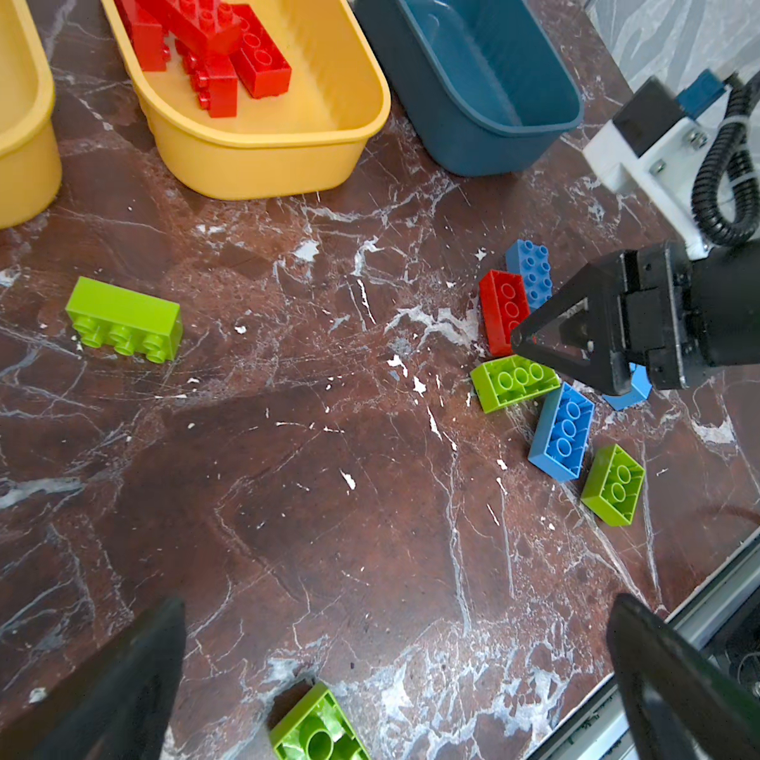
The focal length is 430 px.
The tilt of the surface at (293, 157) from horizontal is 80°.
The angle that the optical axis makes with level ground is 61°.
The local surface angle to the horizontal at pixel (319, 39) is 82°.
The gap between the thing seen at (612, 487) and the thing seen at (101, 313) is 28.9 cm.
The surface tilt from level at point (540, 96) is 85°.
